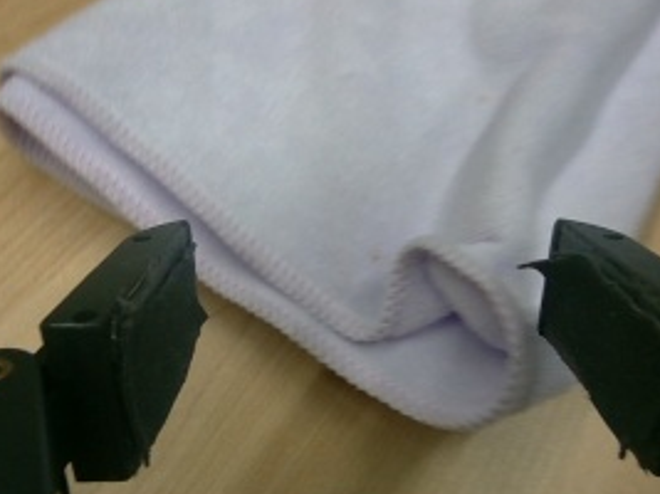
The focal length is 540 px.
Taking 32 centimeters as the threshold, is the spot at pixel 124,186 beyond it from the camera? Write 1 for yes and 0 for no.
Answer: 0
